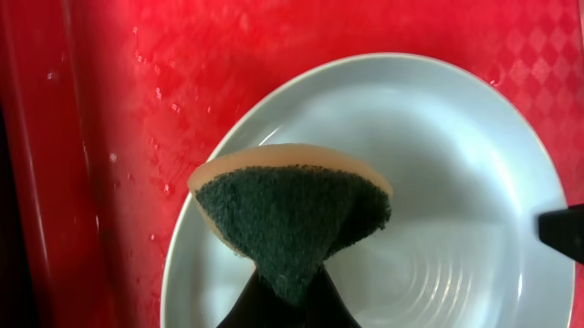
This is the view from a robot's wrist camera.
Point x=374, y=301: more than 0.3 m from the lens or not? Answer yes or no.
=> No
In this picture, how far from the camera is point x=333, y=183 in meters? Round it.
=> About 0.08 m
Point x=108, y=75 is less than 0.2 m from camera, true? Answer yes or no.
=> Yes
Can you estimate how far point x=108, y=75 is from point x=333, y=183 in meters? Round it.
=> About 0.09 m
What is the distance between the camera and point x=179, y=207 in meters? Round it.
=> About 0.11 m
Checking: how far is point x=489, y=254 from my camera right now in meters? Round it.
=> About 0.15 m
